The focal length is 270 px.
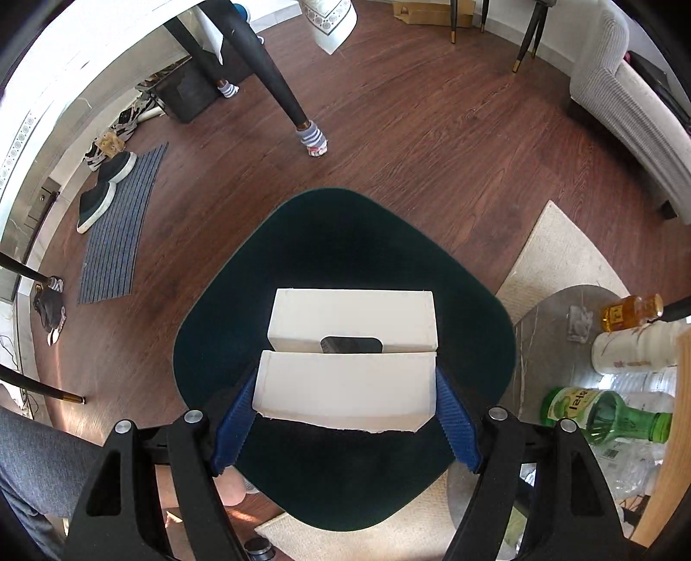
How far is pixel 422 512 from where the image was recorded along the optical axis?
35.0cm

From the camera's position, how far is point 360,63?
2.166 feet

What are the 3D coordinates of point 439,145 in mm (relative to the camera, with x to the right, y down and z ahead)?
(224, -344, 532)

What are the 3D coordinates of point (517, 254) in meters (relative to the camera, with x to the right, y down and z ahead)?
(0.347, -0.073, 0.448)

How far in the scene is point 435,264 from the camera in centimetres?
17.8

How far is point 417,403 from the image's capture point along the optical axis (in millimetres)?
94

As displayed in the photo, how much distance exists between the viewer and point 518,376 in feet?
0.92

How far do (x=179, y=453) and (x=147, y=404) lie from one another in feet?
2.10

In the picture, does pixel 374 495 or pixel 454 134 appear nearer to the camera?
pixel 374 495

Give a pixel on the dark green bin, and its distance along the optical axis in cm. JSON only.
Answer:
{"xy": [207, 345], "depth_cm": 18.5}

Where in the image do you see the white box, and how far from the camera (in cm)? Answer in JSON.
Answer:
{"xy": [349, 358], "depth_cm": 10.4}

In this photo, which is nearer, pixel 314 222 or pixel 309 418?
pixel 309 418

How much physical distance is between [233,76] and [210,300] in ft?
3.15

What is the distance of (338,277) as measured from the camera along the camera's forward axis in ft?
0.63

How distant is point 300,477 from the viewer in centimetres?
15.4

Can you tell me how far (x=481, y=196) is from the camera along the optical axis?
1.598 feet

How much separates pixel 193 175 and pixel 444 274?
2.380 ft

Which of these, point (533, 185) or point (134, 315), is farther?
point (134, 315)

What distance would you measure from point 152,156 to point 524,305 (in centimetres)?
119.2
